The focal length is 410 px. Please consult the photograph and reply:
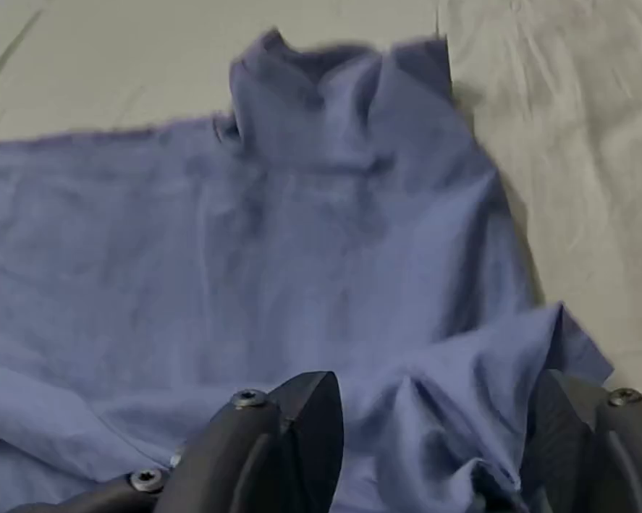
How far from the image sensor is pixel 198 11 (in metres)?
0.407

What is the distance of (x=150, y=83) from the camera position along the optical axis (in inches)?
13.08

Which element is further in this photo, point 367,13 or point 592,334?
point 367,13

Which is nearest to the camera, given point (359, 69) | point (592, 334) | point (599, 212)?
point (592, 334)

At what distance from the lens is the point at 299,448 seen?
0.093 metres

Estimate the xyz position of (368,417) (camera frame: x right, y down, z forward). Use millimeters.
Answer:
(15, 61, 150)

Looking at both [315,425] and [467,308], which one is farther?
[467,308]

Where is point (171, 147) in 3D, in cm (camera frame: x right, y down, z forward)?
(-10.5, -6.9, 26.9)

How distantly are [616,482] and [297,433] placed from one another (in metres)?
0.069

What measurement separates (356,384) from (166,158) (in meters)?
0.193

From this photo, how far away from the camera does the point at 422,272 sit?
182 millimetres

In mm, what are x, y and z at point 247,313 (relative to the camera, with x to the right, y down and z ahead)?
(-36, 27, 197)

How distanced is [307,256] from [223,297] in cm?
4.7

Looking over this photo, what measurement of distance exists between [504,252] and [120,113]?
31.4 centimetres

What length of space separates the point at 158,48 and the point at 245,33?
0.314 ft

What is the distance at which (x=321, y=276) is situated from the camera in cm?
19.9

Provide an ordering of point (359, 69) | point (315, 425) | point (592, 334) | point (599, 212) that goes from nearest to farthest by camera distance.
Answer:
point (315, 425), point (592, 334), point (599, 212), point (359, 69)

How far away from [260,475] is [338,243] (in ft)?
0.465

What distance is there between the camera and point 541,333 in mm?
124

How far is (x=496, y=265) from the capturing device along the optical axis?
6.71 inches

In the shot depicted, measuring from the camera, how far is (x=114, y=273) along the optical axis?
0.225m

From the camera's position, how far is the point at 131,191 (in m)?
0.257

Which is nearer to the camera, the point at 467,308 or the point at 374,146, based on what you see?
the point at 467,308
